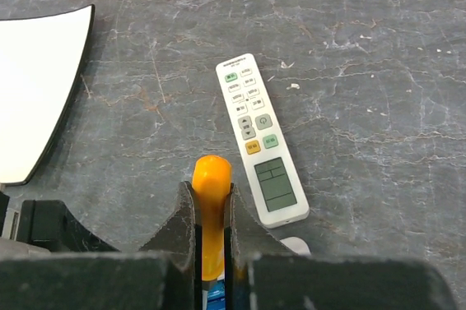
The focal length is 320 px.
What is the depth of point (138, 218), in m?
0.27
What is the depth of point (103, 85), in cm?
33.9
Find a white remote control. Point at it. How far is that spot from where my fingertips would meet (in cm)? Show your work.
Where the fingertips would meet: at (214, 193), depth ≈ 14.9 cm
White remote control: at (280, 198), depth ≈ 22.8 cm
Ahead = object depth - fingertip depth = 22.8 - 14.9 = 7.9 cm
Right of the fingertips ≈ 4.6 cm
Down from the fingertips ≈ 1.3 cm
Straight-line distance = sqrt(ahead^2 + right^2 + down^2) = sqrt(7.9^2 + 4.6^2 + 1.3^2) = 9.2 cm
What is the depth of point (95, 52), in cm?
36.3
